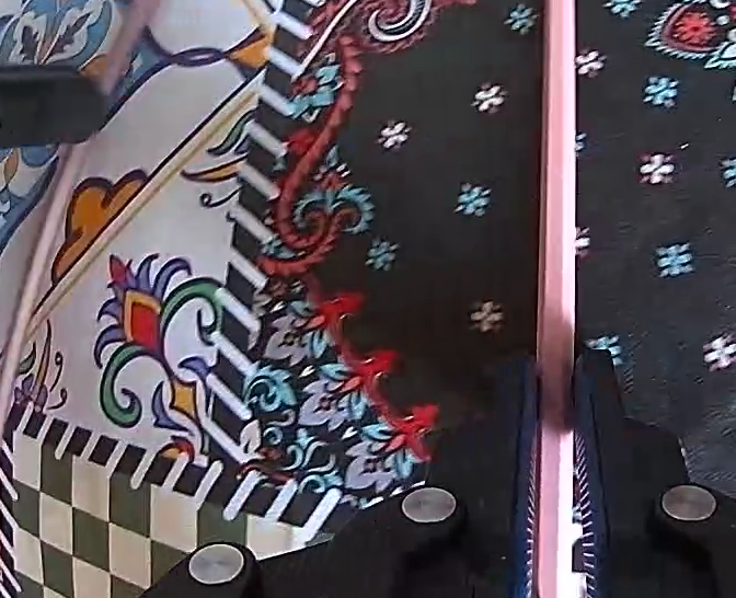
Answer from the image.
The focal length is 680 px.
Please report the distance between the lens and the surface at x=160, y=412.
about 0.16m
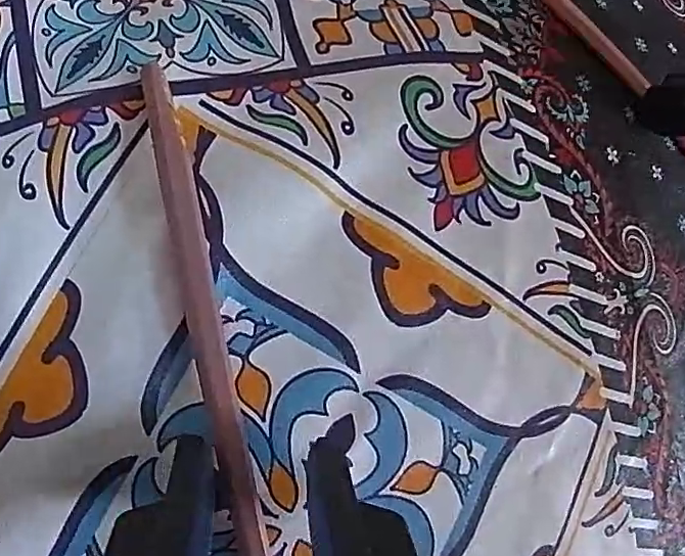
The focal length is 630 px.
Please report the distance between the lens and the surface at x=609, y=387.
about 0.17m
